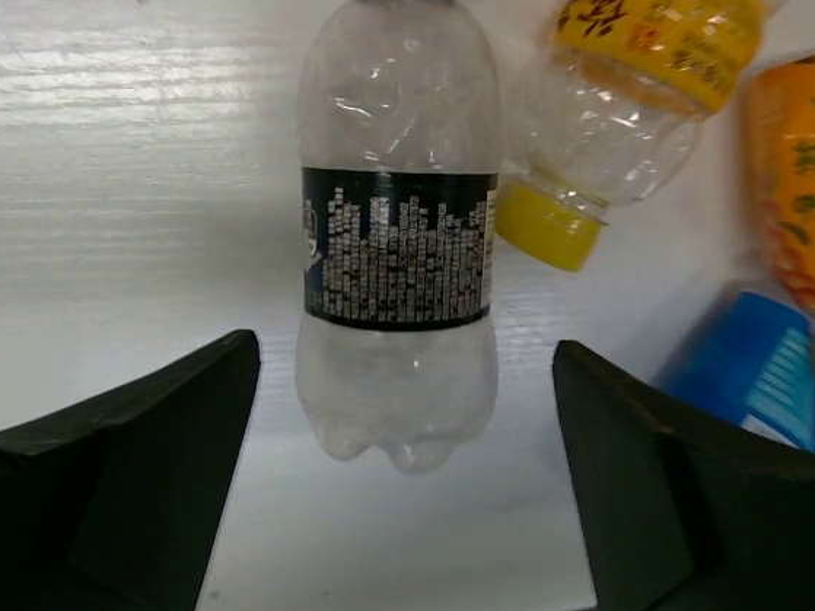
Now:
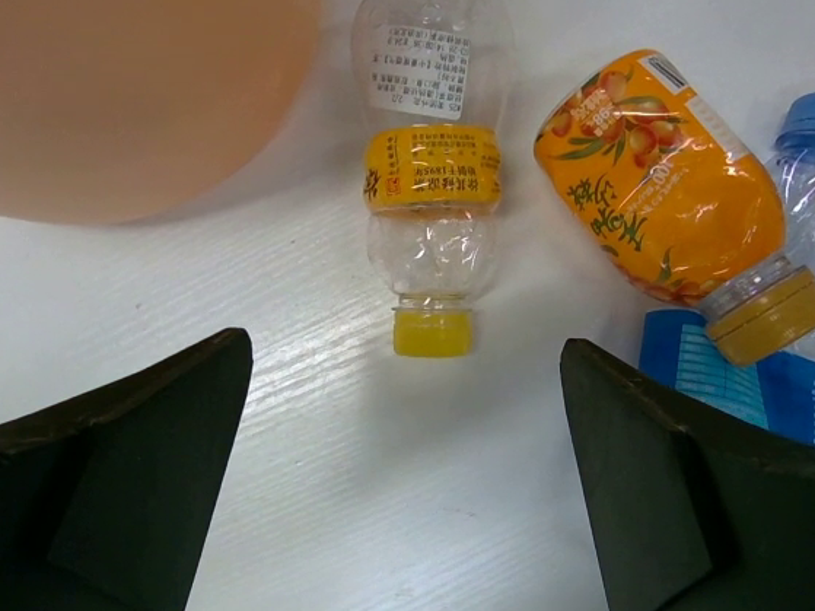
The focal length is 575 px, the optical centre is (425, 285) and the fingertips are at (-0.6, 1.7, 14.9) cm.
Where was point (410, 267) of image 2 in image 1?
[576, 144]
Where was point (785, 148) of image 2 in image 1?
out of view
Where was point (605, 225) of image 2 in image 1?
out of view
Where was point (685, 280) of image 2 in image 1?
out of view
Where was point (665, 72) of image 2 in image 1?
out of view
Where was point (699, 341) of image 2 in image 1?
[797, 351]
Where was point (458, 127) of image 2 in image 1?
out of view
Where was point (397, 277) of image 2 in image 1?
[549, 147]
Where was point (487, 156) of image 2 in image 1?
[750, 55]
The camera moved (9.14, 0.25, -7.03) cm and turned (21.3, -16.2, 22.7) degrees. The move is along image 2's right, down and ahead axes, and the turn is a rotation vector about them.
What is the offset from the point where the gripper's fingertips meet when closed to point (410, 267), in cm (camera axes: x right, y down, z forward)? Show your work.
Match in image 1: (576, 144)
Lens distortion: small
With the camera's turn undone = (576, 144) rotated by (-21.3, 16.2, -22.7) degrees = (724, 269)
Parallax in x = 724 - 410 = 314 px
Pixels from centre = 724 - 425 = 299 px
Depth = (focal length · move right - pixels from centre · move ahead) / parallax = (575 · 9.14 - 299 · (-7.03)) / 314 = (5255.5 - (-2101.97)) / 314 = 7357.47 / 314 = 23.4 cm
Right of the camera = (x - centre x) · depth / focal length = (410 - 425) · 23.4 / 575 = -0.6 cm
Down from the camera = (y - centre y) · depth / focal length = (267 - 285) · 23.4 / 575 = -0.7 cm
Offset = (right, down, depth) - fingertips = (-0.6, -0.7, 23.4) - (-0.6, 1.7, 14.9) = (0.0, -2.4, 8.5) cm
Would closing now pinch that exact spot? no
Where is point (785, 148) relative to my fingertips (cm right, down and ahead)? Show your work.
Match in image 1: out of view, so can't triangulate
Depth ≈ 25.0 cm
Right of the camera ≈ 15.8 cm
Down from the camera ≈ -6.1 cm
Offset = (right, down, depth) - fingertips = (15.8, -6.1, 25.0) - (-0.6, 1.7, 14.9) = (16.4, -7.8, 10.1) cm
Would closing now pinch that exact spot? no
